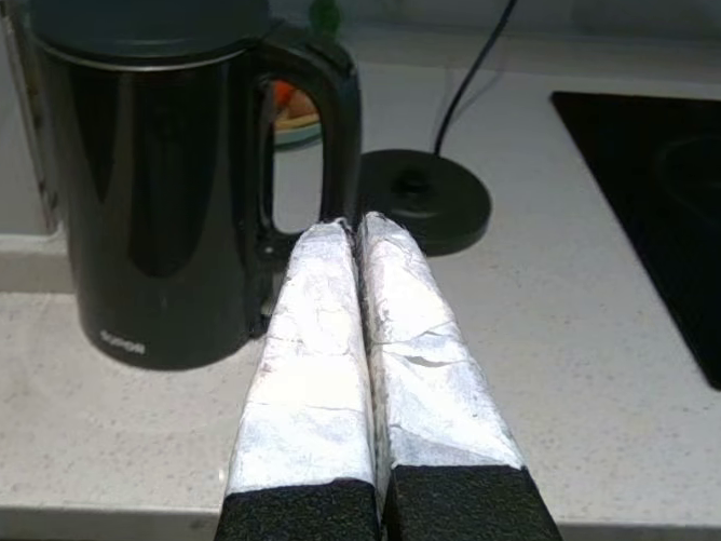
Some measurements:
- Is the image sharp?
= No, somewhat soft and blurry
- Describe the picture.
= A gripper with white-wrapped tips reaches over a pale speckled counter holding a dark electric kettle, its round base and a black cooktop.
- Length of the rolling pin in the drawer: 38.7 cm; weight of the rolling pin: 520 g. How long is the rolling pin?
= 38.7 cm
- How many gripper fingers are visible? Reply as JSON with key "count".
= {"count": 2}
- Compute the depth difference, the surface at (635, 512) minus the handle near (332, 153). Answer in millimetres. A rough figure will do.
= 61
